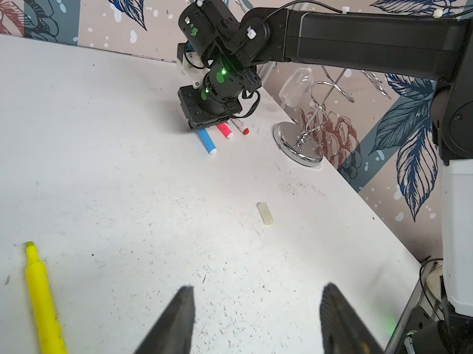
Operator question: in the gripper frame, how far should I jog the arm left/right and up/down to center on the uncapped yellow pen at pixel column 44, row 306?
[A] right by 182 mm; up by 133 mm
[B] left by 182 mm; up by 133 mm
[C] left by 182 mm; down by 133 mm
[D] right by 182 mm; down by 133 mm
[C]
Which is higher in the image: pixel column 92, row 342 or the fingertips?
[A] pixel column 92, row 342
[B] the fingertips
[B]
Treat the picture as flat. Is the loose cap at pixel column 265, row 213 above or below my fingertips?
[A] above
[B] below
[A]
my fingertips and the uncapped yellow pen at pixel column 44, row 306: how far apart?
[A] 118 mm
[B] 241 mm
[B]
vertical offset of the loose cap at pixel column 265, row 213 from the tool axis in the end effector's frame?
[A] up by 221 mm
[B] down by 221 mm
[B]
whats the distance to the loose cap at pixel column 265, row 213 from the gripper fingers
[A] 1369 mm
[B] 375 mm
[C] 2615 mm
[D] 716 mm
[B]
